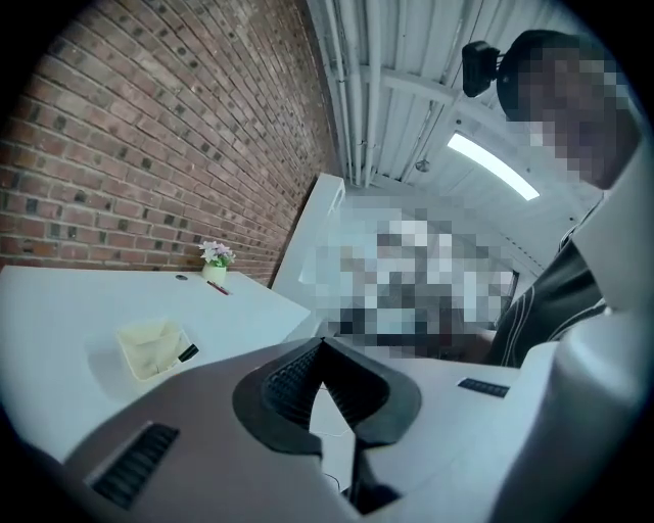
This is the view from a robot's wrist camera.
1. From the camera, how far is the spot at 254,185?
about 34.3 inches
2. depth from camera for the spot at 216,186
about 24.6 inches
3. For this photo, is the spot at 185,236 or the spot at 254,196 closer to the camera?
the spot at 185,236
4. what depth is the spot at 300,358 at
about 3.3 inches
5. Find the distance between the spot at 225,329 and the camera.
about 16.3 inches
